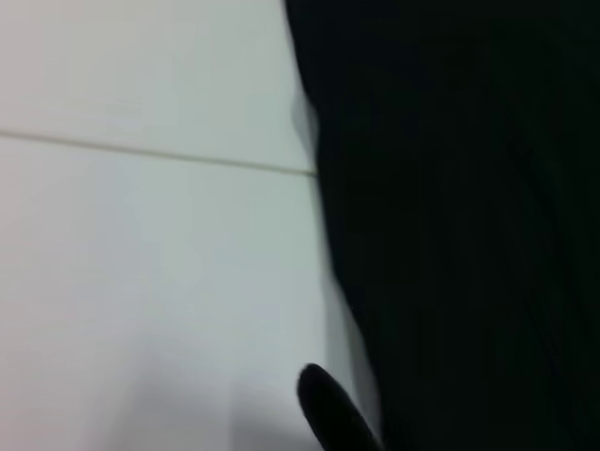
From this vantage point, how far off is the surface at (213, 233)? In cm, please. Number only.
31

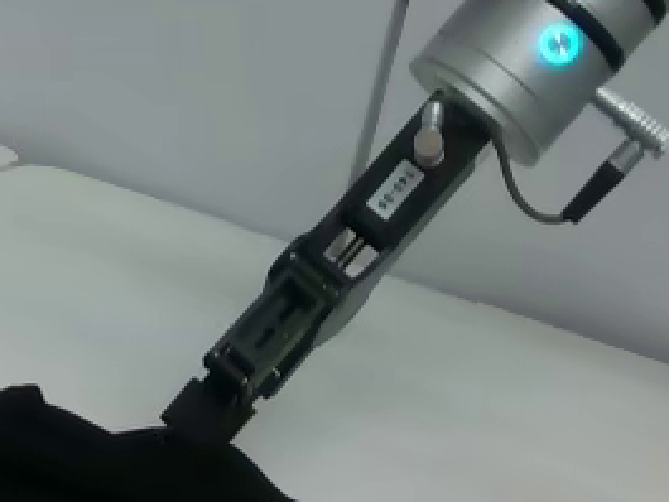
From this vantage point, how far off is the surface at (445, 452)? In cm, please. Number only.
66

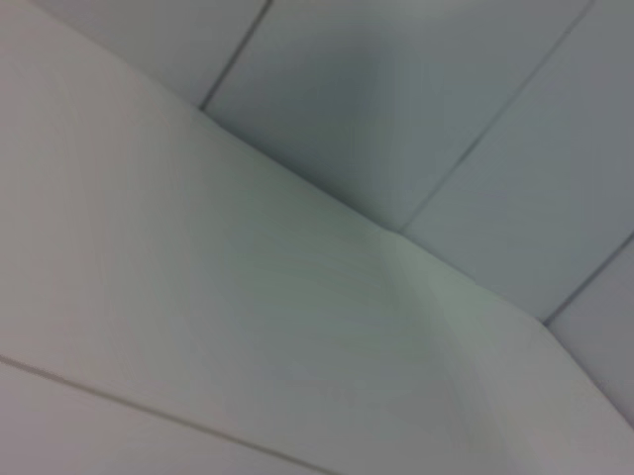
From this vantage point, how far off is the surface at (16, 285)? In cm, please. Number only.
32

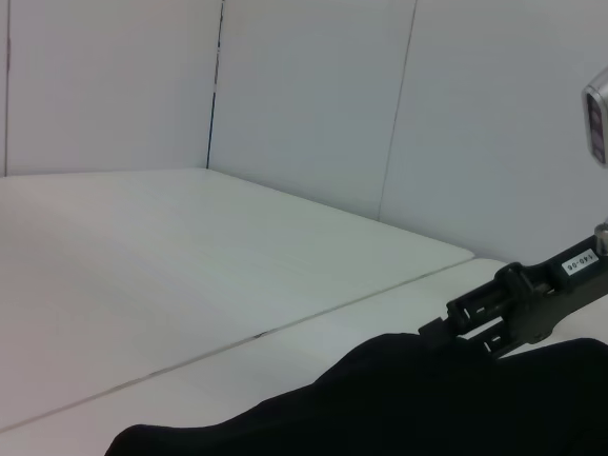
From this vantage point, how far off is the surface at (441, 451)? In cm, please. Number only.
36

